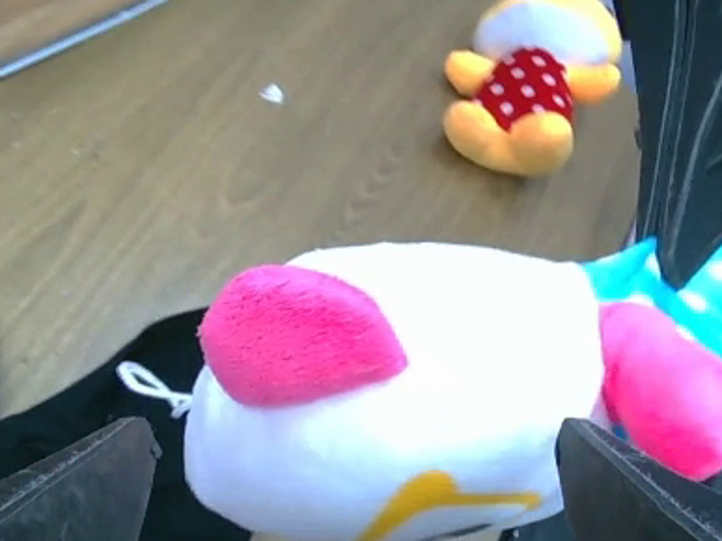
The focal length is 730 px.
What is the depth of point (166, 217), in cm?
45.4
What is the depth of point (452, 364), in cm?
15.6
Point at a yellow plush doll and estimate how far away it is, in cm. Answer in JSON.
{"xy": [545, 53], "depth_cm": 56.3}
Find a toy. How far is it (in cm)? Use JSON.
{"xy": [387, 388], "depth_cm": 15.2}
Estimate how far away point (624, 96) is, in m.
0.682
